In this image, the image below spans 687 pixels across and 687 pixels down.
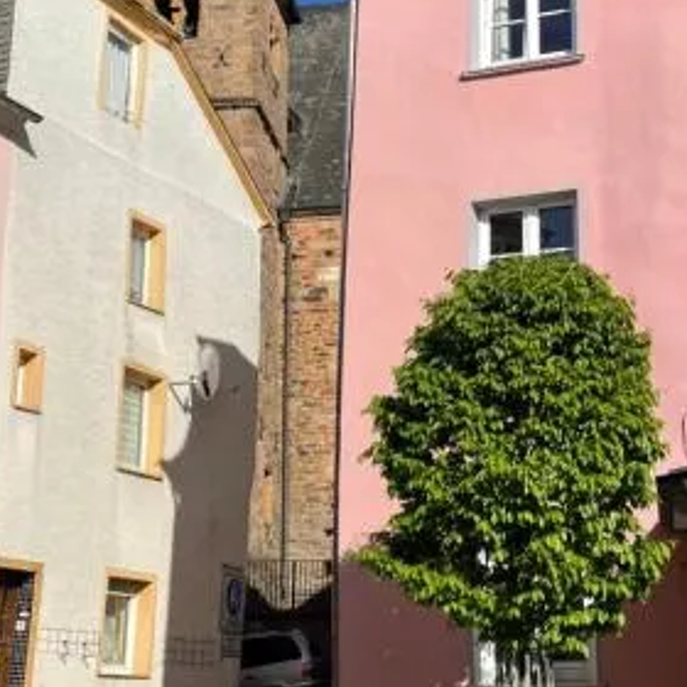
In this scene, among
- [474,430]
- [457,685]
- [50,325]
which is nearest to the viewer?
[474,430]

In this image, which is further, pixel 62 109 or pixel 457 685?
pixel 62 109

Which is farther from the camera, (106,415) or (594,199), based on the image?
(106,415)

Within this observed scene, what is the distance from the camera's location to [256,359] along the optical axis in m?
26.1

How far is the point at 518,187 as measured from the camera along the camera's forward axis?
1304 centimetres

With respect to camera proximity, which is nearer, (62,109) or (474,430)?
(474,430)

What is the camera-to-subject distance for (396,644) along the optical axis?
1240cm

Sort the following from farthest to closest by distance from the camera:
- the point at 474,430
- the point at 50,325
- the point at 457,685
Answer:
1. the point at 50,325
2. the point at 457,685
3. the point at 474,430

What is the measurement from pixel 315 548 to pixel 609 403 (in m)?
22.3

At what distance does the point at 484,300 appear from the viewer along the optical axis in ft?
33.0

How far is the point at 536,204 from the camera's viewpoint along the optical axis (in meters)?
13.1

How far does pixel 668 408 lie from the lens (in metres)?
12.0

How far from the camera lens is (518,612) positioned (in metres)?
9.38

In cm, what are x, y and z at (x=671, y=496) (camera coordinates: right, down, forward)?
(219, 103, 993)

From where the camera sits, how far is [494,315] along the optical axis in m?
9.91

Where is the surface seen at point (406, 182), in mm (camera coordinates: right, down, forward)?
(567, -1461, 13485)

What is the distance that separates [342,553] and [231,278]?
1292 centimetres

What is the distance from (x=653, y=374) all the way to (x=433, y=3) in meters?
4.20

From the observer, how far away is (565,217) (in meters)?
13.0

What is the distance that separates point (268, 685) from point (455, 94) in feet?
48.8

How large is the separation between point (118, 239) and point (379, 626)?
1073cm

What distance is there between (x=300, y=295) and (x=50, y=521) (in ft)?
49.3

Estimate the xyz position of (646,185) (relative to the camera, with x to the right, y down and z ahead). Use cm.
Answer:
(259, -135, 1257)
